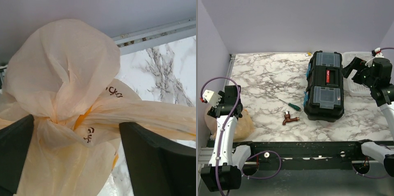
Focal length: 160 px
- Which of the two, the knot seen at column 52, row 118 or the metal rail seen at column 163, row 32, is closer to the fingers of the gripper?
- The answer is the knot.
